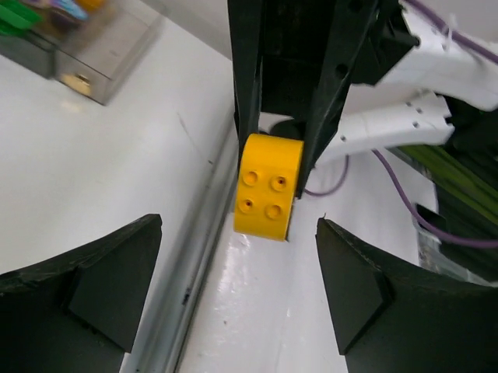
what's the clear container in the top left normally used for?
holding or storing small items
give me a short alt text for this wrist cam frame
Two robot grippers over a white table
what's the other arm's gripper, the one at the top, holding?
a yellow toy brick
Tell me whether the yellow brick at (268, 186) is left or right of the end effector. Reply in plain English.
right
